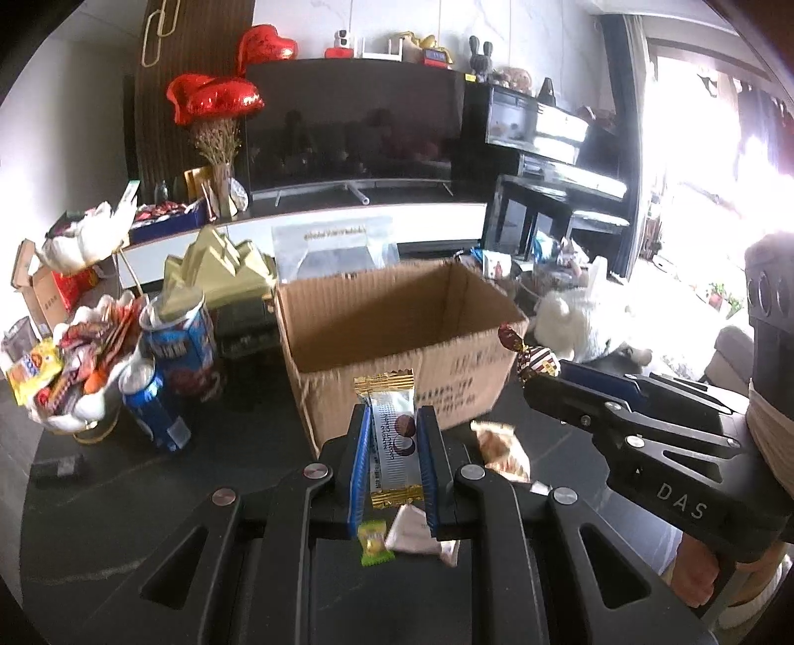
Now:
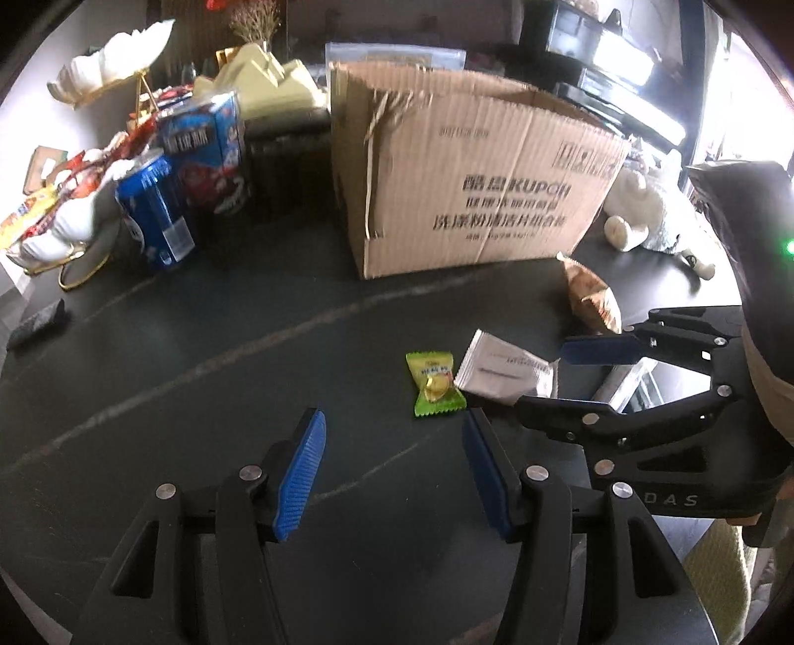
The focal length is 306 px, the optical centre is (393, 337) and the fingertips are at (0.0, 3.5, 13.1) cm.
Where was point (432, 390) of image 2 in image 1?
[371, 550]
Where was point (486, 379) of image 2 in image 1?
[406, 540]
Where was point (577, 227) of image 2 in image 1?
[490, 395]
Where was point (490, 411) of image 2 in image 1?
[414, 557]
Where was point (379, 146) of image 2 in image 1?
[311, 409]
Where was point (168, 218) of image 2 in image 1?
[169, 419]
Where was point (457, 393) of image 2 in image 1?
[388, 551]
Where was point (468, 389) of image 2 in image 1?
[394, 548]
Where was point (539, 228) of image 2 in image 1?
[452, 410]
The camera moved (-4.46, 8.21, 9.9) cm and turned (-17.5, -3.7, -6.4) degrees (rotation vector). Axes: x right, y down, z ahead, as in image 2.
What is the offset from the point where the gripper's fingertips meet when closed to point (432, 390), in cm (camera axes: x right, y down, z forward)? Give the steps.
Same point in image 1: (371, 550)
Lens distortion: too large to triangulate
Estimated depth ≈ 18.0 cm
Right of the camera = (x − centre x) × depth ÷ focal length = (432 − 393) × 18.0 ÷ 306 = 2.3 cm
Down from the camera = (y − centre y) × depth ÷ focal length = (390 − 337) × 18.0 ÷ 306 = 3.1 cm
Offset = (right, down, depth) − fingertips = (2.3, 3.1, 18.0) − (0.0, 3.5, 13.1) = (2.3, -0.4, 4.9) cm
Is that point where the fingertips would close? no
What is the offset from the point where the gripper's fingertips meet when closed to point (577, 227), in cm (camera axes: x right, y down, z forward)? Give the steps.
Same point in image 1: (490, 395)
Lens distortion: too large to triangulate
Estimated depth ≈ 24.5 cm
Right of the camera ≈ 18.0 cm
Down from the camera ≈ -10.7 cm
Offset = (right, down, depth) − fingertips = (18.0, -10.7, 24.5) − (0.0, 3.5, 13.1) = (18.0, -14.2, 11.4) cm
Is that point where the fingertips would close? no
